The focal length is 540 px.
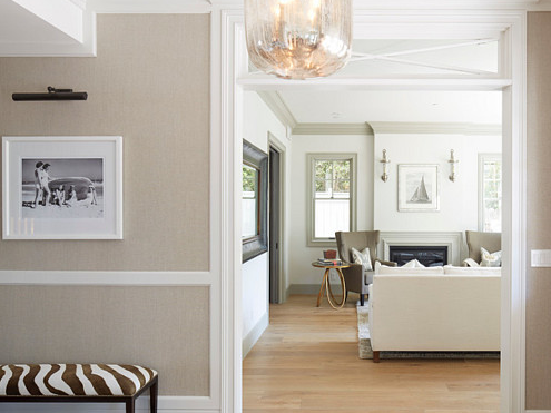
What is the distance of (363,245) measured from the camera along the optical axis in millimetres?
7974

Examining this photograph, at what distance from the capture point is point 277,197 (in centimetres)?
750

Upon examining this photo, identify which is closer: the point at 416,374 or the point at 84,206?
the point at 84,206

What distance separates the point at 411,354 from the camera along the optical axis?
471 cm

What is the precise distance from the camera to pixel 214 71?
312 cm

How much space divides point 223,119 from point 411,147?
18.6 ft

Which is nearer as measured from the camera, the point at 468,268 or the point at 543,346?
the point at 543,346

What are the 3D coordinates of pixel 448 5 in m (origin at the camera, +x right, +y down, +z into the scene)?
(0.99, -1.15, 3.09)

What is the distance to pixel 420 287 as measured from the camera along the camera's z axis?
4.53 m

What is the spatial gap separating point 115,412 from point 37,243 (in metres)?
1.09

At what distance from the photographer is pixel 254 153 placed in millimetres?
5311

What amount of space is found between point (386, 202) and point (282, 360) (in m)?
4.18

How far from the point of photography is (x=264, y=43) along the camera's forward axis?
5.15 feet

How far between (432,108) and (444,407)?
4543 millimetres

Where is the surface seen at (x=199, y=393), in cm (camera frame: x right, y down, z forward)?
(-44, 110, 314)

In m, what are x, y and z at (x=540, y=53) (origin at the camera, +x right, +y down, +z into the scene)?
(1.51, -0.87, 3.09)

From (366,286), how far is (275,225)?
1490mm

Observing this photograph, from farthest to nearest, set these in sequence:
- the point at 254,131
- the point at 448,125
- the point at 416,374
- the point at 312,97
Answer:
the point at 448,125, the point at 312,97, the point at 254,131, the point at 416,374

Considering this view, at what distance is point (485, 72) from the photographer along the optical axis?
3.16m

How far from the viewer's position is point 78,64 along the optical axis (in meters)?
3.17

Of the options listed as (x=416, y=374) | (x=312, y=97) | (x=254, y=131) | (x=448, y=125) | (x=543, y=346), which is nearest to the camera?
(x=543, y=346)

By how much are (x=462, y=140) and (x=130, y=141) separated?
634cm

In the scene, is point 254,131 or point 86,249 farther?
point 254,131
